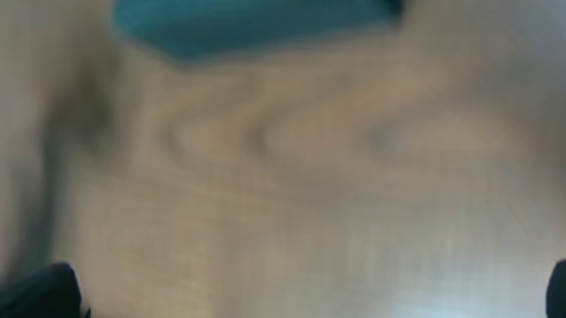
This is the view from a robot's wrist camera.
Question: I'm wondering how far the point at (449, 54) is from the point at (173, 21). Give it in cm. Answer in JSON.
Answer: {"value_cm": 19.0}

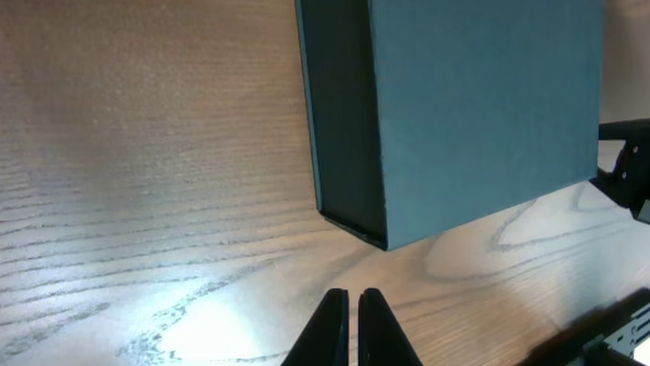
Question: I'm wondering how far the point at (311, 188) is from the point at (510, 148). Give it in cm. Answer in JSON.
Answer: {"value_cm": 13.4}

